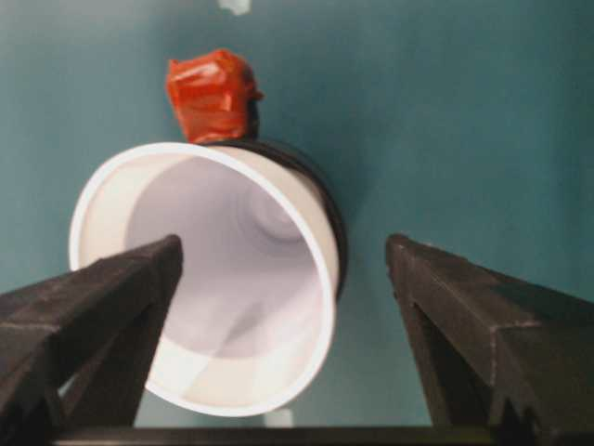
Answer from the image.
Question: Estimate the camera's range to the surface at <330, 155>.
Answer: 9.3 inches.

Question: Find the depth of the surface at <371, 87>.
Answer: 9.1 inches.

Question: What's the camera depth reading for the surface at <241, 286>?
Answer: 8.3 inches.

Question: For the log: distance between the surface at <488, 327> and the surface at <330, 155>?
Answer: 6.8 inches.

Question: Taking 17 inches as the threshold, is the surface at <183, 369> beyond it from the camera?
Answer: Nope.

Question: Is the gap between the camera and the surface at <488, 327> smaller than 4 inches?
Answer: Yep.

